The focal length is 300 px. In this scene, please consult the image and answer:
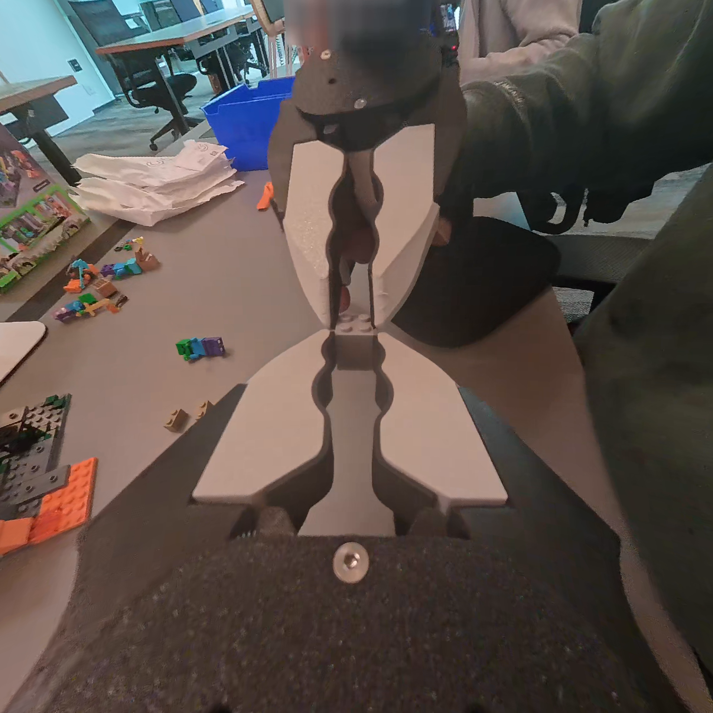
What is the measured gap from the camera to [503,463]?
0.071 meters

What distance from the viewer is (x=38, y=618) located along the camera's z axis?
0.570ft

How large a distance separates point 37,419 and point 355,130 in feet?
1.104

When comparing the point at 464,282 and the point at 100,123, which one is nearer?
the point at 464,282

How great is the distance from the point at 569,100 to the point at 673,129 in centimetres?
7.8

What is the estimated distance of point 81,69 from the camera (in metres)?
4.173

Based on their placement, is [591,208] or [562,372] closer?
[562,372]

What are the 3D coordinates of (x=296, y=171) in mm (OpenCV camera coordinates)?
(-29, -88, 143)

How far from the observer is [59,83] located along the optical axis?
56.40 inches

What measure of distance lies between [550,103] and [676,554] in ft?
1.012

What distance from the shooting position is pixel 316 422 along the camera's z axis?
0.080 meters

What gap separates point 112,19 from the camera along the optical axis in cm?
257.2

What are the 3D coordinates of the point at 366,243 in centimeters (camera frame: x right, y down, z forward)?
(0.7, -7.2, 19.1)

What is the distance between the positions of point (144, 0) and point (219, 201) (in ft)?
21.179

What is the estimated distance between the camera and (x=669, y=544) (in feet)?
0.469

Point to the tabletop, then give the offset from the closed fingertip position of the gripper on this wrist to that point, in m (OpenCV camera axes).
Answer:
(216, 277), offset (-0.168, -0.086, 0.218)

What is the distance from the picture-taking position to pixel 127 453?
0.761ft

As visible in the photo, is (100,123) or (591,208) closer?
(591,208)
